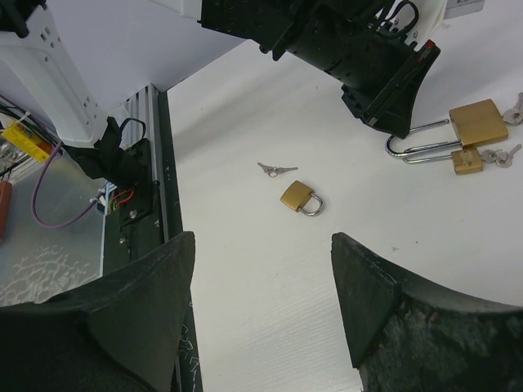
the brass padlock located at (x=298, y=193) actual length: 5cm.
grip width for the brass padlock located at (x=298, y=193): 4cm.
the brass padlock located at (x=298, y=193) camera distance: 43cm.
